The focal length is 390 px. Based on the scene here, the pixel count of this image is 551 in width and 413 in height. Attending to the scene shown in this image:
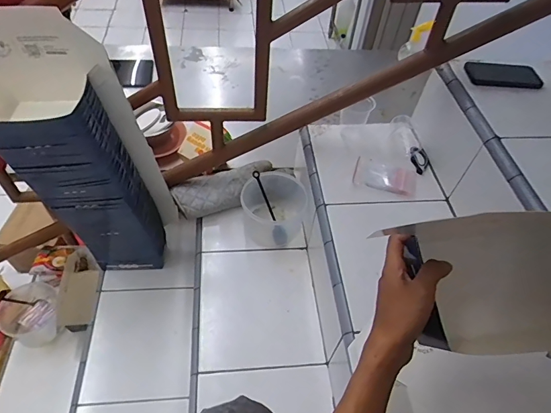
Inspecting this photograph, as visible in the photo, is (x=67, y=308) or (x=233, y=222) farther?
(x=67, y=308)

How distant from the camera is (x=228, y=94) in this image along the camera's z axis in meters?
1.458

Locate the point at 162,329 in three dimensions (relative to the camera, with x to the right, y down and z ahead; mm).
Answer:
(-306, 333, 1054)

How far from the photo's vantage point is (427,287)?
0.370 m

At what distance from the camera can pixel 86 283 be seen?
48.03 inches

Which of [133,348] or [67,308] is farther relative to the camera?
[67,308]

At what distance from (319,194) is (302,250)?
171 millimetres

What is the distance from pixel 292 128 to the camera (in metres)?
1.018

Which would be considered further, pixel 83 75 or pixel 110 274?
pixel 110 274

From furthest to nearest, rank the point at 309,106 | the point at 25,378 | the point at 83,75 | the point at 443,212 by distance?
the point at 25,378, the point at 309,106, the point at 443,212, the point at 83,75

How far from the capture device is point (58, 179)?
0.813 meters

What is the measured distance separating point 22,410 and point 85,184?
725 millimetres

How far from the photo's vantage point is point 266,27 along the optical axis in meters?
0.772

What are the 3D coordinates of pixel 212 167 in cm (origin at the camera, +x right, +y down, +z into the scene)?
(-17.5, -10.9, 108.4)

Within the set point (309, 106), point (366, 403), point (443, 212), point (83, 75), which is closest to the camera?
point (366, 403)

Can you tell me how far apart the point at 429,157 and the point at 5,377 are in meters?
1.341

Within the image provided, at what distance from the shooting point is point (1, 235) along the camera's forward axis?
1.725m

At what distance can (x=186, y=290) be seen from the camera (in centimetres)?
110.7

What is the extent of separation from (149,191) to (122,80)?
102.2cm

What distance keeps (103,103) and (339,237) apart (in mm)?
564

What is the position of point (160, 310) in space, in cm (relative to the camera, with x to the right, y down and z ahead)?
(-31.9, 28.6, 107.7)

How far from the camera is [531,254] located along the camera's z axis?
0.438 meters

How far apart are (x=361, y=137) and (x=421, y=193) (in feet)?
0.721
